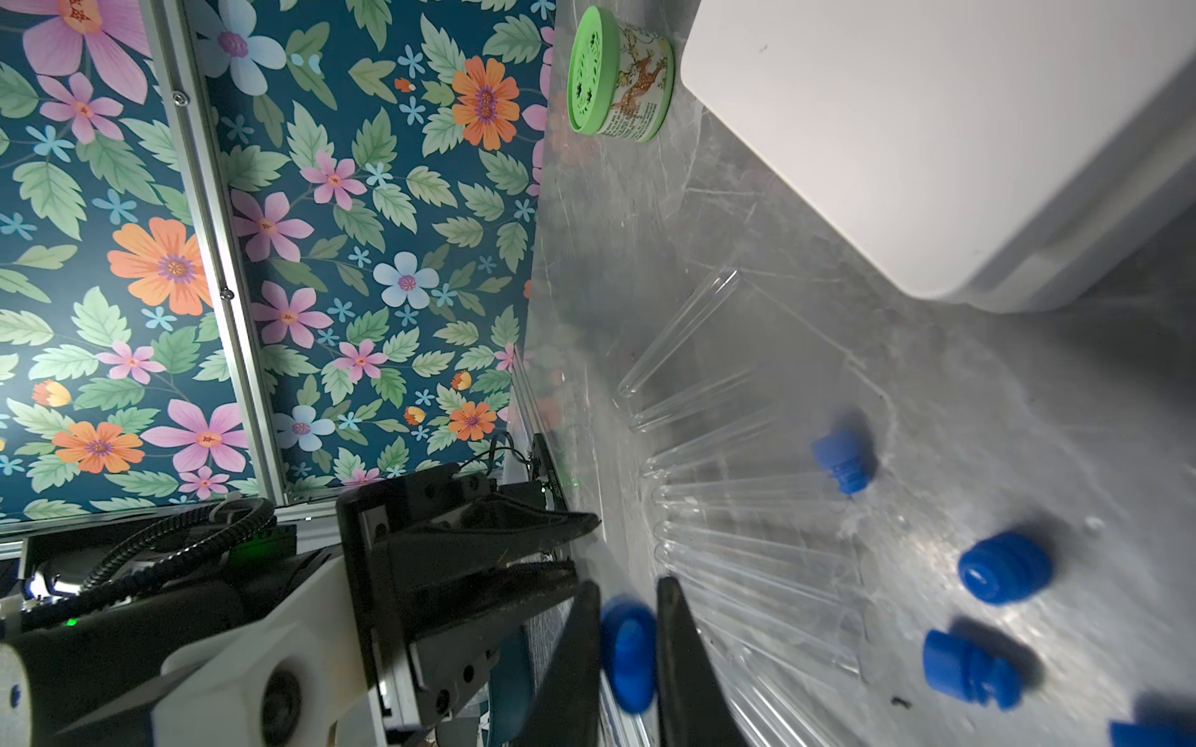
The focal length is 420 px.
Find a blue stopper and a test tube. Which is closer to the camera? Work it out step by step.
Blue stopper: at (965, 673), depth: about 11.9 cm
Test tube: at (720, 281), depth: about 23.4 cm
Compare the depths: 11.9 < 23.4
Closer: blue stopper
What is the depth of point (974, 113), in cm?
8.2
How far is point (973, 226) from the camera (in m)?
0.082
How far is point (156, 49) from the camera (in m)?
0.437
